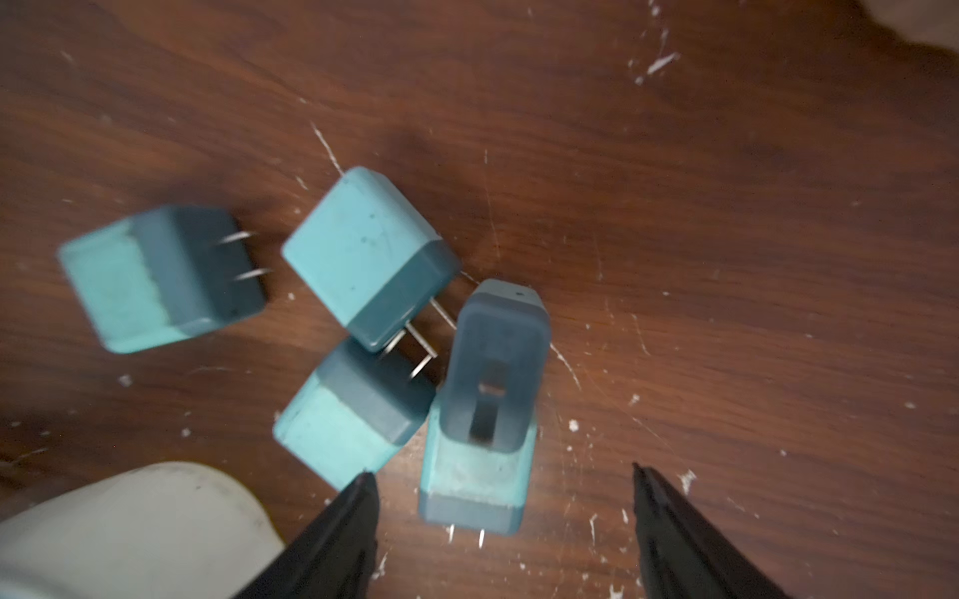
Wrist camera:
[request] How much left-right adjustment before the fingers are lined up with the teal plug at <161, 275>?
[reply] Left 102 mm
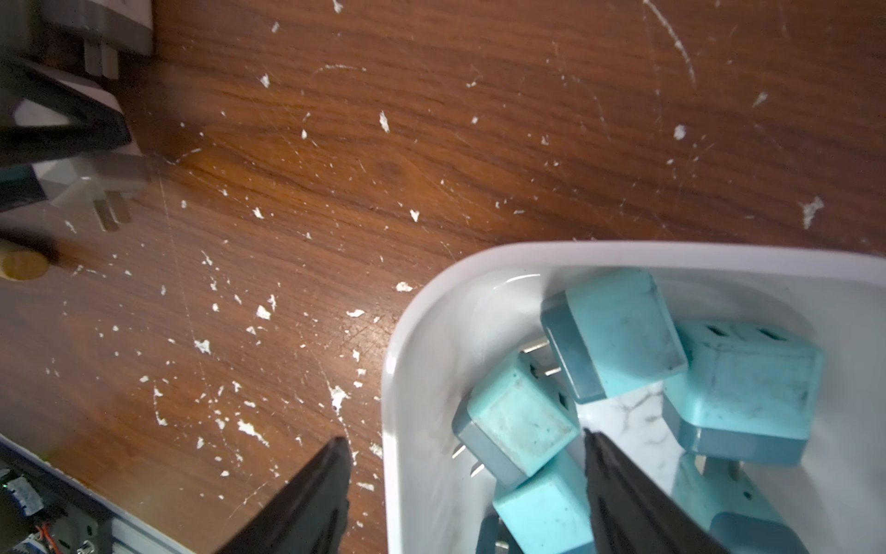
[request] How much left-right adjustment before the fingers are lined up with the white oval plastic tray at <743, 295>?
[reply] Right 121 mm
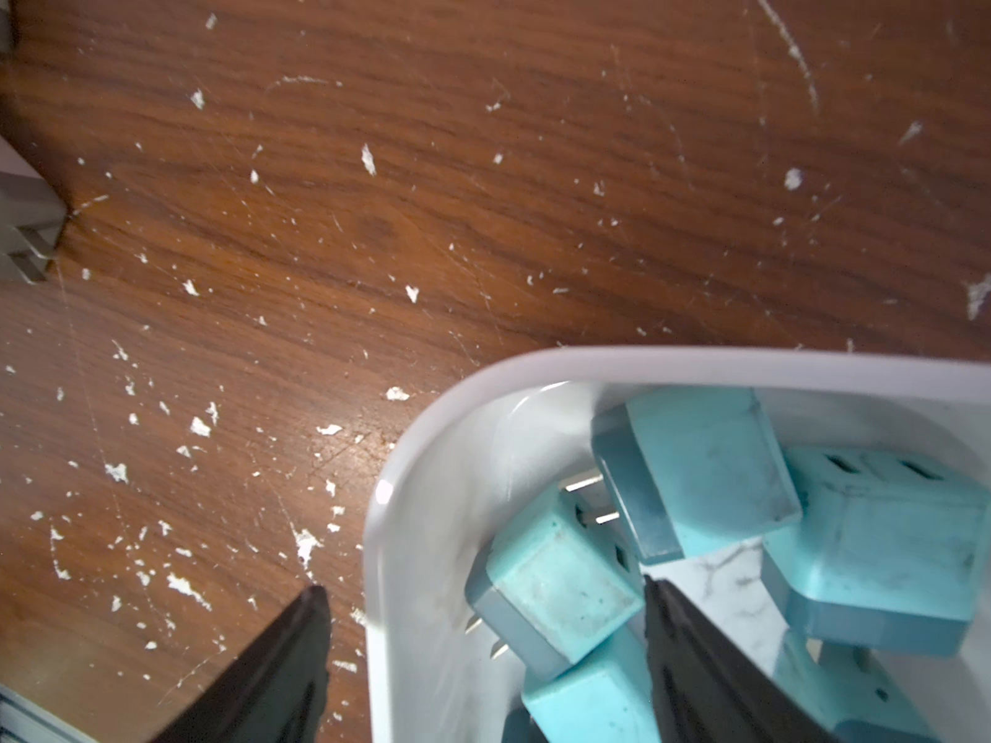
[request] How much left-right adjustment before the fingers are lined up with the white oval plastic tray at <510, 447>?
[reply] Right 16 mm
